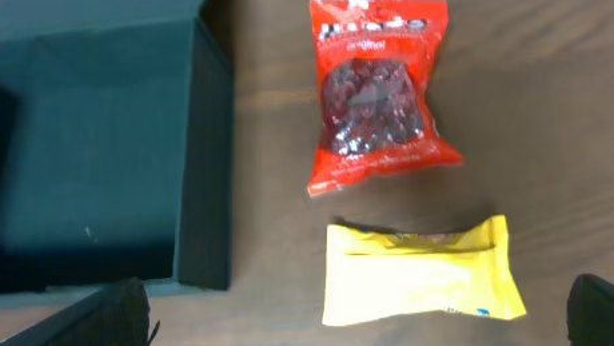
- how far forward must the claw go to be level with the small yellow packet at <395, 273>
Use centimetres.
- About 15.1cm.
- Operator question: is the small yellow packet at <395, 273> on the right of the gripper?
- Yes
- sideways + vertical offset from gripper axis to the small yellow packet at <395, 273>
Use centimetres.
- Right: 2.8cm, down: 11.6cm.
